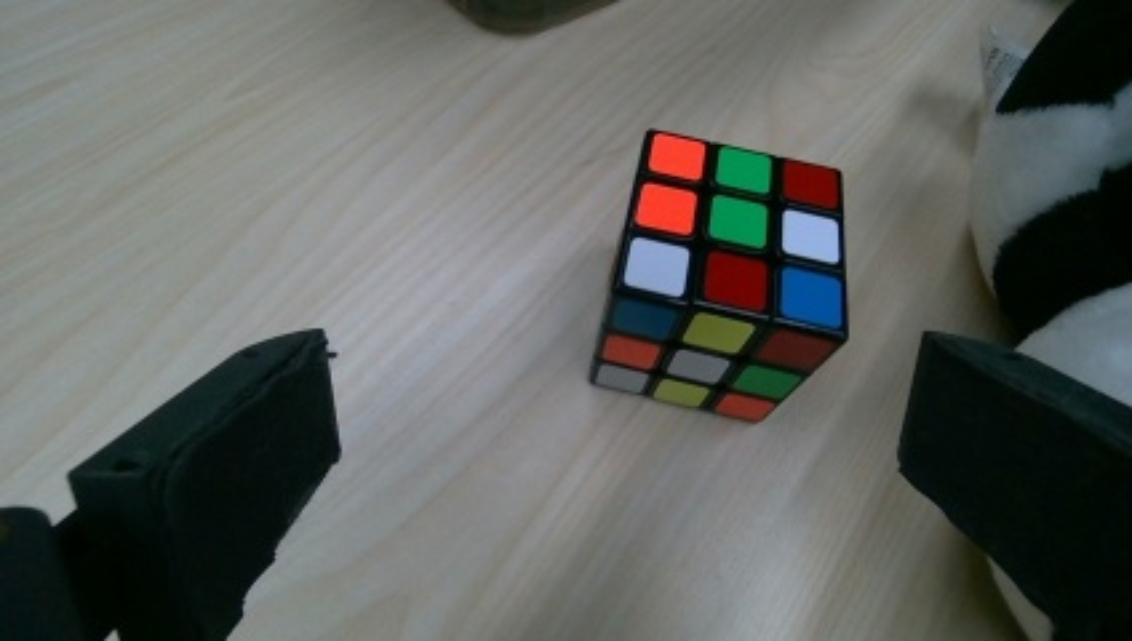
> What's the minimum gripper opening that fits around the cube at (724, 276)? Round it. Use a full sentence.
Measured across, the cube at (724, 276) comes to 6 centimeters.
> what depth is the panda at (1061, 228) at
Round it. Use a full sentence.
The depth at the panda at (1061, 228) is 15 centimeters.
